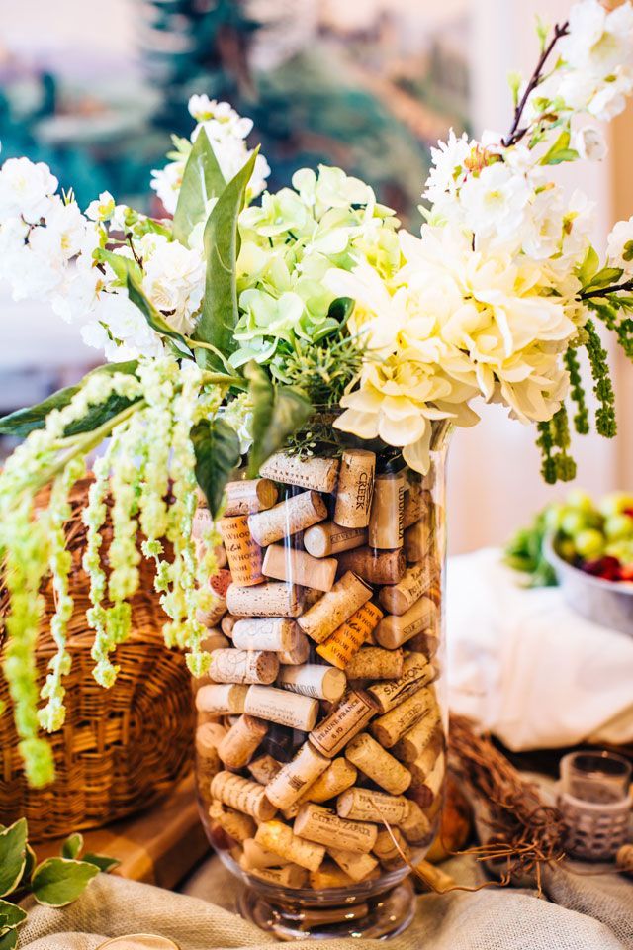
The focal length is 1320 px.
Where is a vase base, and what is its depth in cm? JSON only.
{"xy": [334, 916], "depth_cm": 74.1}
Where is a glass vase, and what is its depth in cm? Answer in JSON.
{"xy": [326, 688], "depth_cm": 68.1}
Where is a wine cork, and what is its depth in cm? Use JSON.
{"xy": [334, 829], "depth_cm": 69.7}
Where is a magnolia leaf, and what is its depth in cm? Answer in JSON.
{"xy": [222, 270], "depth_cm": 66.7}
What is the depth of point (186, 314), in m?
0.686
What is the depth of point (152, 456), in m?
0.593
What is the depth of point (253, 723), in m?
0.701
